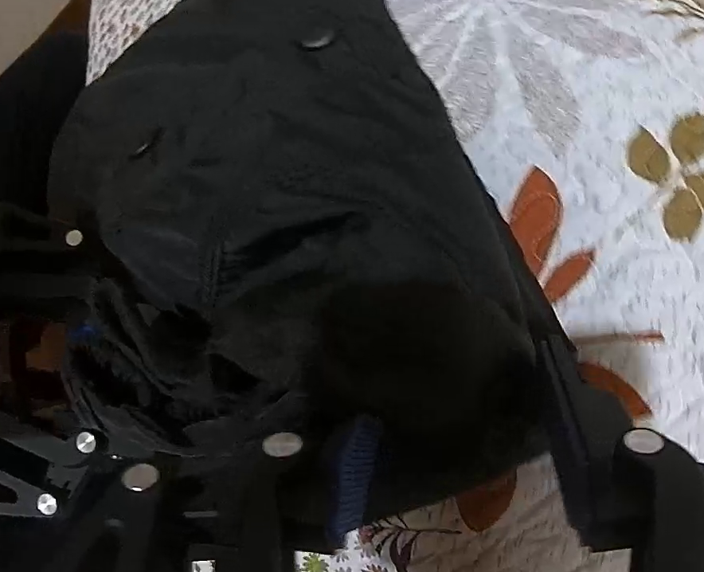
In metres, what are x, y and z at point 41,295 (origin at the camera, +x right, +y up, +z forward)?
(-0.119, -0.007, 0.159)

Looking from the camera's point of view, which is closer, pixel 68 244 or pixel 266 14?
pixel 68 244

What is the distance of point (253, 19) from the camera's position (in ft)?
0.65

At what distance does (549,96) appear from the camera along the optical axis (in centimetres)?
21.9

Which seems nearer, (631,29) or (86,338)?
(86,338)

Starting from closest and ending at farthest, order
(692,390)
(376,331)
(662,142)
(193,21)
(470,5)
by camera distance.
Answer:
1. (376,331)
2. (692,390)
3. (662,142)
4. (193,21)
5. (470,5)

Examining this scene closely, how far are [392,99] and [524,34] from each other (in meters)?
0.14

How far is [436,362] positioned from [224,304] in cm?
6.6

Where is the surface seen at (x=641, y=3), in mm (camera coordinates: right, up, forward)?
(159, 160, 208)

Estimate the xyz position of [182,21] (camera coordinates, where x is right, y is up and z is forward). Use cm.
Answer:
(-9.8, 13.5, 22.5)

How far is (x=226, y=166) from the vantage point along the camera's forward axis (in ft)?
0.53

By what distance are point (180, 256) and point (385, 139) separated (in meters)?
0.08

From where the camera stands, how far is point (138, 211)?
6.56 inches

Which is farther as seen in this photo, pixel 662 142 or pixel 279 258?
pixel 662 142

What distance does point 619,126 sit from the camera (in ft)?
0.65

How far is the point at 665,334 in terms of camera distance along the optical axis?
0.17 m

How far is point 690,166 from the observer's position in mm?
178

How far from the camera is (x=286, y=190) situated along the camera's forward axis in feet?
0.50

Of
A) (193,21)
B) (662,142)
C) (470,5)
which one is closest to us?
(662,142)

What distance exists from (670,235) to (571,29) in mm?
132

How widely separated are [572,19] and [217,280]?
23.3 cm

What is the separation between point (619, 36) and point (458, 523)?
0.850ft

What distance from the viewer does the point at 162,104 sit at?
19.3 cm
